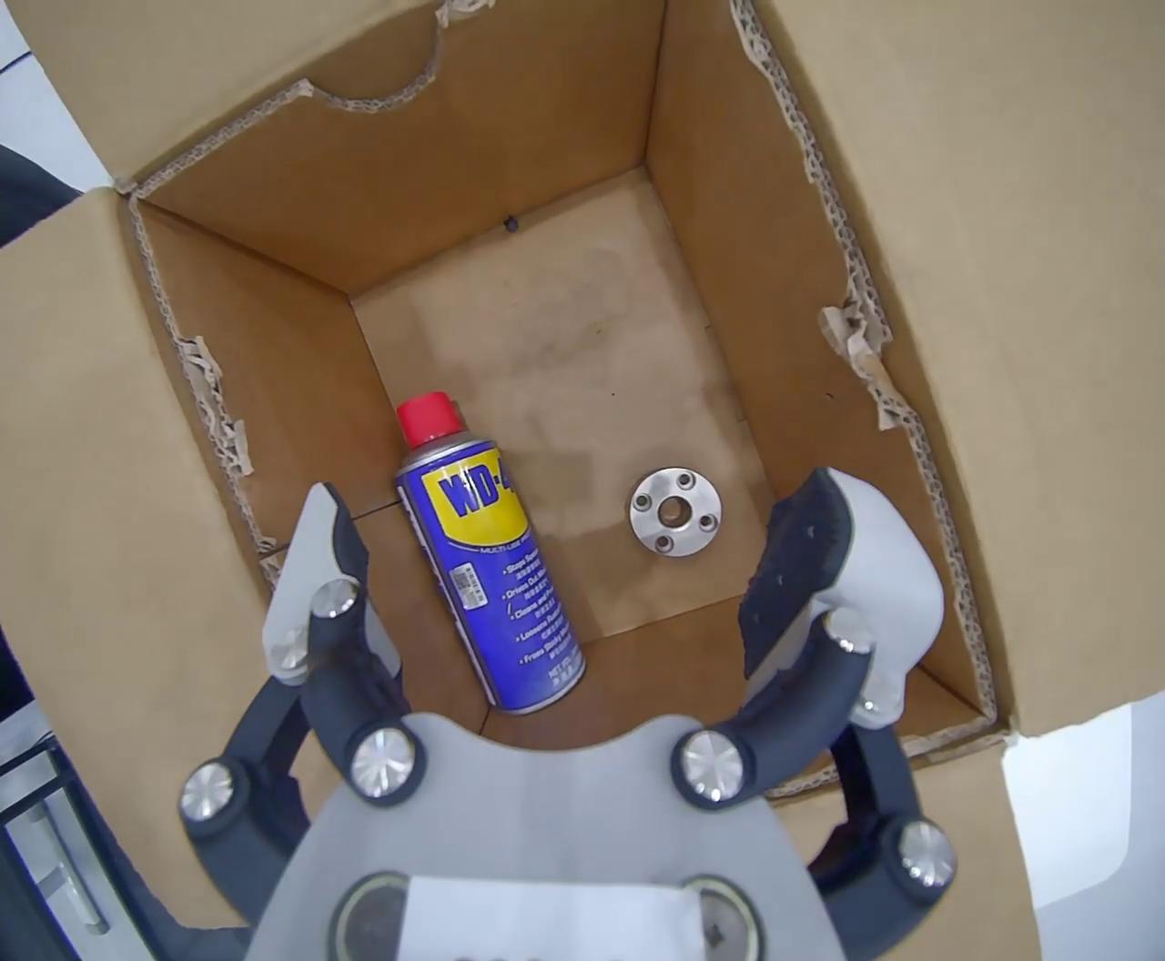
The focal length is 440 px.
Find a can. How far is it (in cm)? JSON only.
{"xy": [493, 564], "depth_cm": 24.4}
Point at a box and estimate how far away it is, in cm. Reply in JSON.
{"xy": [508, 180], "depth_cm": 23.8}
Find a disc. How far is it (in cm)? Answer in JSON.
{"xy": [676, 511], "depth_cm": 28.2}
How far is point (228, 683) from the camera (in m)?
0.154
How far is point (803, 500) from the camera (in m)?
0.095
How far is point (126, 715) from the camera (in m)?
0.155
